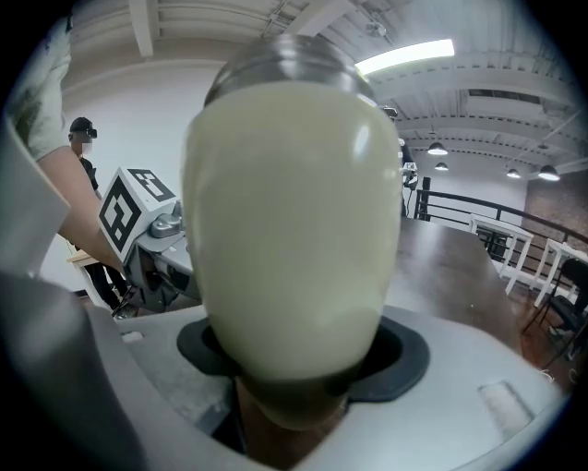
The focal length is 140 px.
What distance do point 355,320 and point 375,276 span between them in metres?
0.020

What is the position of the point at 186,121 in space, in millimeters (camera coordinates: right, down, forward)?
(-1070, -1116, 953)

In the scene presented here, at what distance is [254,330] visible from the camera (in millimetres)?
50

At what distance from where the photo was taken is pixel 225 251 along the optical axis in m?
0.046

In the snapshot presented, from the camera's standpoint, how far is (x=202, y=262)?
51mm

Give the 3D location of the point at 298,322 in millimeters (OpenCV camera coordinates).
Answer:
(2, 32, 48)

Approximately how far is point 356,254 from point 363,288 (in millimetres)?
15

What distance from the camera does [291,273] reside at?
45 millimetres

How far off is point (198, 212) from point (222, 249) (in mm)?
18

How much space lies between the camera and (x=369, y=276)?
0.158 feet

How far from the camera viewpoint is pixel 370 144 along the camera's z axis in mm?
42

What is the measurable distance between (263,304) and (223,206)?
3.6 centimetres

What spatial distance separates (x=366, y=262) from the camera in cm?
4.7

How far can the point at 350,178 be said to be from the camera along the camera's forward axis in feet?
0.136

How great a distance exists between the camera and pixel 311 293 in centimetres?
4.6

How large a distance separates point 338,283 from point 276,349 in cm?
3.9

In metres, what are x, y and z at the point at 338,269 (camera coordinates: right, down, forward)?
(0.015, 0.011, 0.045)
